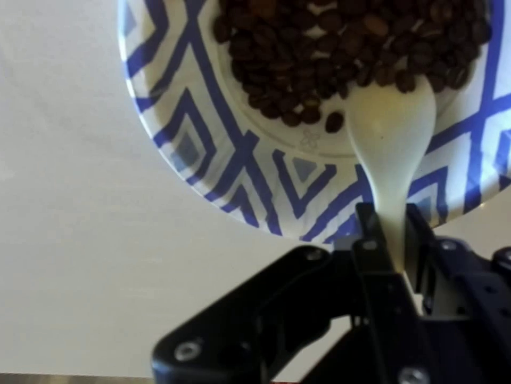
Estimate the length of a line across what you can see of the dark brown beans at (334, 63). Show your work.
Real size ≈ 9.6 cm
Edge pixels: (230, 63), (472, 63)
Apparent size = 472 − 230 = 242 px
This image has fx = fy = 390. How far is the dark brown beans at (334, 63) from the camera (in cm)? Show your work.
Depth = focal length × real size / apparent size = 390 × 9.6 / 242 = 15.5 cm
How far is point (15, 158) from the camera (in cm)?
19.6
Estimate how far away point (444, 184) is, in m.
0.17
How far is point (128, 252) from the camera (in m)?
0.24
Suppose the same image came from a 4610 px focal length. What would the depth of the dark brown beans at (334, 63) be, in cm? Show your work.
Depth = focal length × real size / apparent size = 4610 × 9.6 / 242 = 182.9 cm
